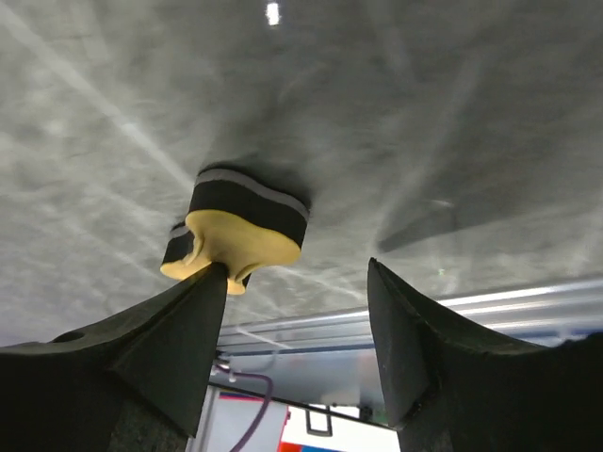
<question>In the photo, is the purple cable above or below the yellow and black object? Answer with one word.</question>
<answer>Below</answer>
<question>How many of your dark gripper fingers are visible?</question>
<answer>Two gripper fingers are visible.</answer>
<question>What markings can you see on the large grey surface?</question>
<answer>It has pale, smeared streaks running across it.</answer>
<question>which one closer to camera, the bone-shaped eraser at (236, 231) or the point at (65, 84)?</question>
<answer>the point at (65, 84)</answer>
